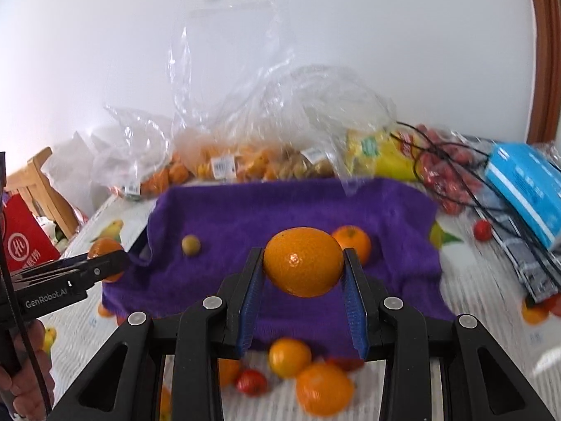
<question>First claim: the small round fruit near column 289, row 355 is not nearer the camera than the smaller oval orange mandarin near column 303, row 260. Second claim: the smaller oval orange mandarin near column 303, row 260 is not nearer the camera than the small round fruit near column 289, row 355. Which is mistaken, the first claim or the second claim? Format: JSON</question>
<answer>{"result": "the second claim"}</answer>
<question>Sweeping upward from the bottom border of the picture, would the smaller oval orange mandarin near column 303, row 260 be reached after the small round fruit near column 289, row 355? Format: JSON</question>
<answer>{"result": "yes"}</answer>
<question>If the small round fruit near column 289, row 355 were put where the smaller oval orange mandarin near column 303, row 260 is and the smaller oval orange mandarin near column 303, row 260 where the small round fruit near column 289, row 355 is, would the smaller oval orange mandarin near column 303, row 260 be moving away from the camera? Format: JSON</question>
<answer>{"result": "yes"}</answer>
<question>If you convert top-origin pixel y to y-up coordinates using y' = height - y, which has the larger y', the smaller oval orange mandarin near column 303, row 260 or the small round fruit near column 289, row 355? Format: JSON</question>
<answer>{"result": "the smaller oval orange mandarin"}</answer>
